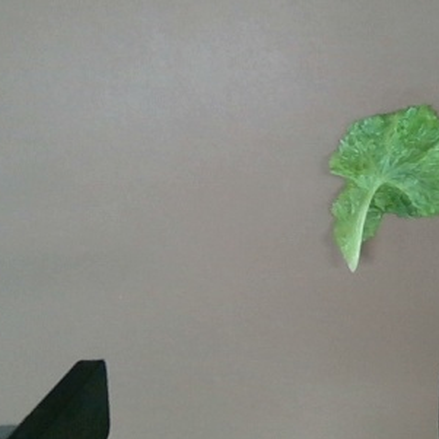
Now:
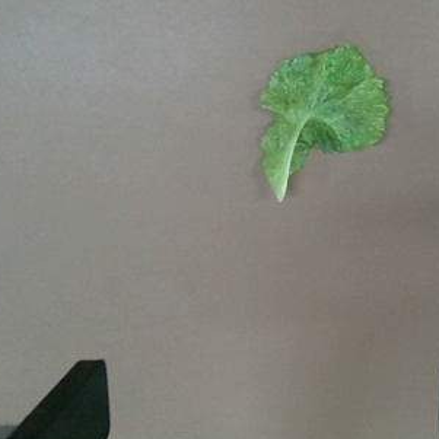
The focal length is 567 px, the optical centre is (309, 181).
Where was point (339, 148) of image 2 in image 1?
[414, 213]
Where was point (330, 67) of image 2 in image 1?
[402, 129]
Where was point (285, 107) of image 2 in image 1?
[355, 172]
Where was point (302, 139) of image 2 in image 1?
[375, 204]
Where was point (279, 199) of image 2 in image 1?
[351, 268]
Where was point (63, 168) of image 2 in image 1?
[139, 235]
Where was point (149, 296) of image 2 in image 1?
[223, 362]
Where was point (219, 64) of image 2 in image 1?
[287, 130]
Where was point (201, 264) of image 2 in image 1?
[274, 332]
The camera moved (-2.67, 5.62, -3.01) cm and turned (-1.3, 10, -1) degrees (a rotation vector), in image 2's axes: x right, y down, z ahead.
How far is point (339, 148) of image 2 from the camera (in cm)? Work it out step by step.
Match in image 1: (414, 213)
Lens distortion: small
Corrected for the turn = (414, 213) rotated by (1.3, -10, 1) degrees = (313, 201)
Shift in y = 201 − 148 = 53 px
Pixels from centre = 201 − 181 = 20 px
Depth = (focal length × move down − pixels from centre × move ahead) / shift = (567 × 5.62 − 20 × (-3.01)) / 53 = (3186.54 − (-60.2)) / 53 = 3246.74 / 53 = 61.3 cm
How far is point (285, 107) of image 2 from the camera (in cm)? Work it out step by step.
Match in image 1: (355, 172)
Lens distortion: small
Corrected for the turn = (355, 172) rotated by (1.3, -10, 1) degrees = (256, 159)
Shift in y = 159 − 107 = 52 px
Pixels from centre = 159 − 181 = -22 px
Depth = (focal length × move down − pixels from centre × move ahead) / shift = (567 × 5.62 − (-22) × (-3.01)) / 52 = (3186.54 − 66.22) / 52 = 3120.32 / 52 = 60.0 cm
